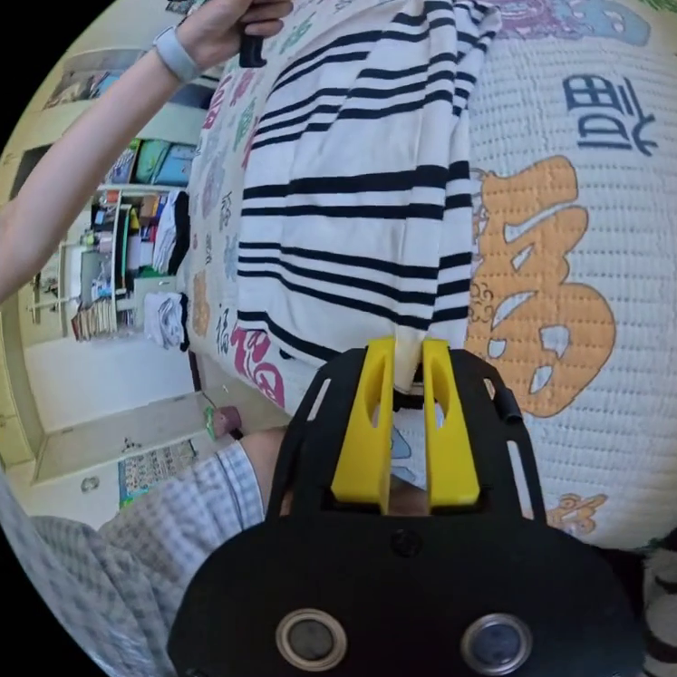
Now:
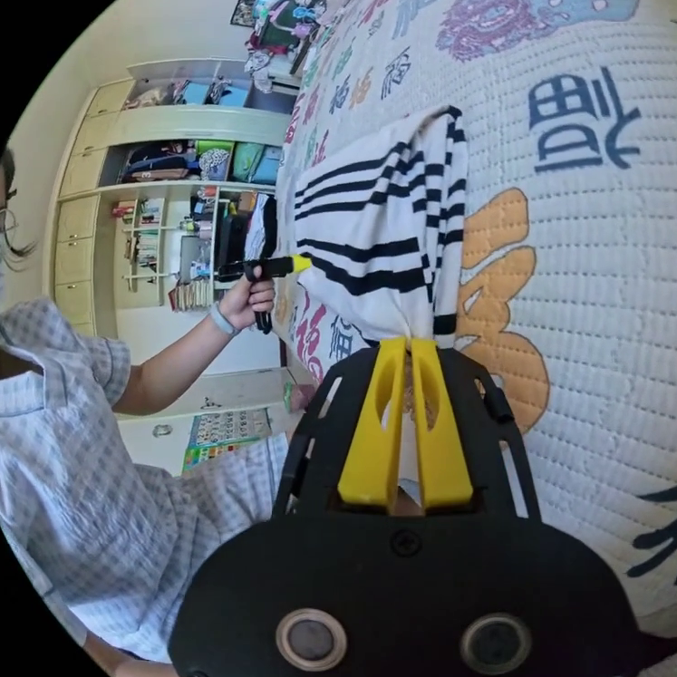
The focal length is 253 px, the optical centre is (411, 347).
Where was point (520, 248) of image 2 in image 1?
[571, 208]
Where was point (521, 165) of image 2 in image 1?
[564, 137]
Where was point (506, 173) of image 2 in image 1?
[549, 142]
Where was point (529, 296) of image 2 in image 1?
[586, 249]
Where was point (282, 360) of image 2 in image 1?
[195, 383]
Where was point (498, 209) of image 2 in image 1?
[545, 173]
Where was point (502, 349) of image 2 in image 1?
[564, 300]
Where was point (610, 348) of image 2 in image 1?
[657, 287]
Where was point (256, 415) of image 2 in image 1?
[180, 449]
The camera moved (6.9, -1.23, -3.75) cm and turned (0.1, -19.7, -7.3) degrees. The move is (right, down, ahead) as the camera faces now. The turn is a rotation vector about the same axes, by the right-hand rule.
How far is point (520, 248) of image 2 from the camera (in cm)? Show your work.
Match in image 1: (571, 208)
Lens distortion: too large to triangulate
Estimated depth ≈ 10.4 cm
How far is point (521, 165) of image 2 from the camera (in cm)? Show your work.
Match in image 1: (564, 137)
Lens distortion: too large to triangulate
Estimated depth ≈ 9.5 cm
